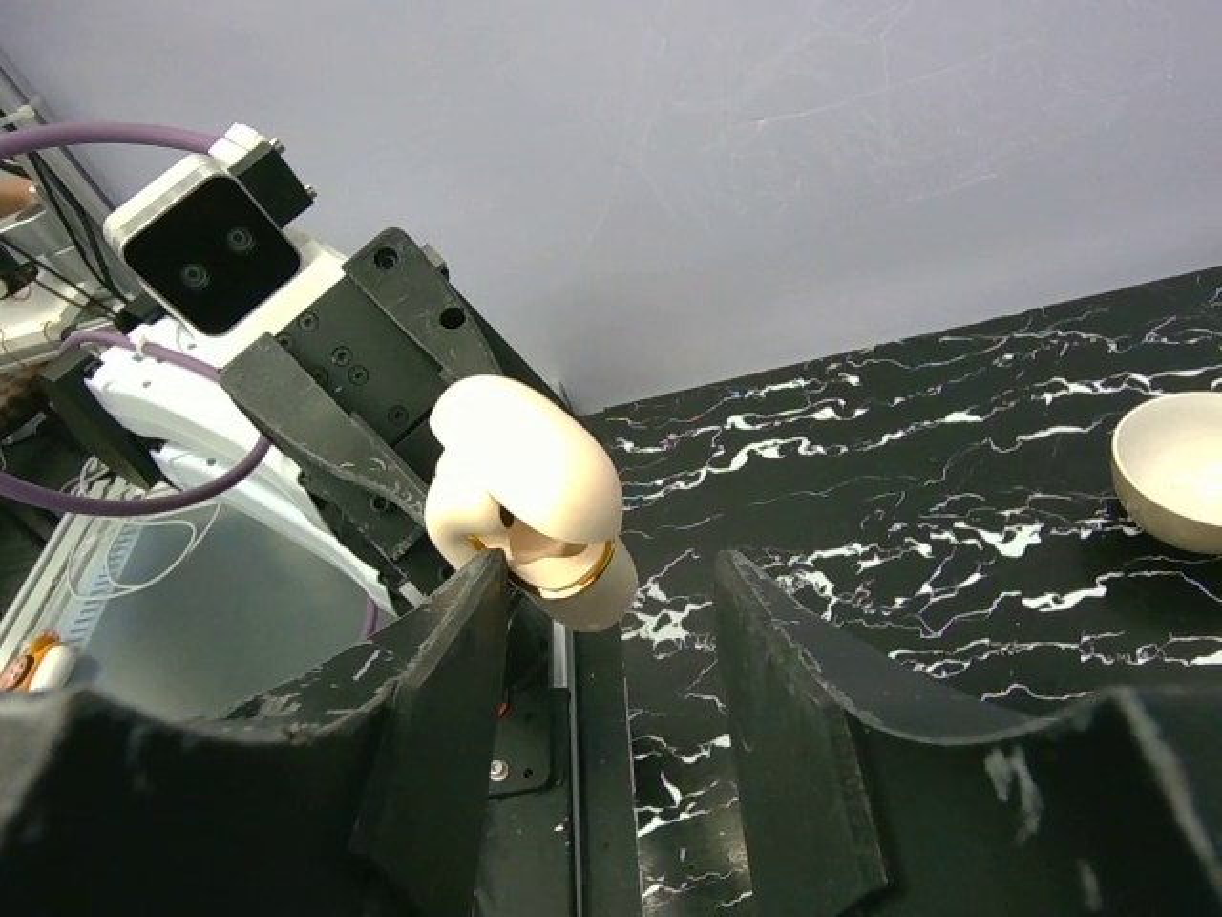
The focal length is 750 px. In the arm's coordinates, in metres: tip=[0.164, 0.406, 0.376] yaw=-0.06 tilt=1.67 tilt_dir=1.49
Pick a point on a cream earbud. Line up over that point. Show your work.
Cream earbud: at (524, 488)
Spot straight below the gripper: (609, 564)
Error right in the image ≈ -0.010 m
Error up in the image ≈ -0.001 m
Image right, in the arm's axes = (cos(yaw), sin(yaw)) = (cos(-0.06), sin(-0.06)) = (0.998, -0.060)
Image up, in the arm's axes = (-sin(yaw), cos(yaw)) = (0.060, 0.998)
Move = error right × image right + error up × image up = -0.010 × (0.998, -0.060) + (-0.001) × (0.060, 0.998) = (-0.010, 0.000) m
Target = tip + move = (0.164, 0.406) + (-0.010, 0.000) = (0.154, 0.406) m
Distance to move = √((-0.010)² + 0.000²) = 0.010 m
Lined up before the move (within 0.02 m)? 0.010 < 0.02, so yes
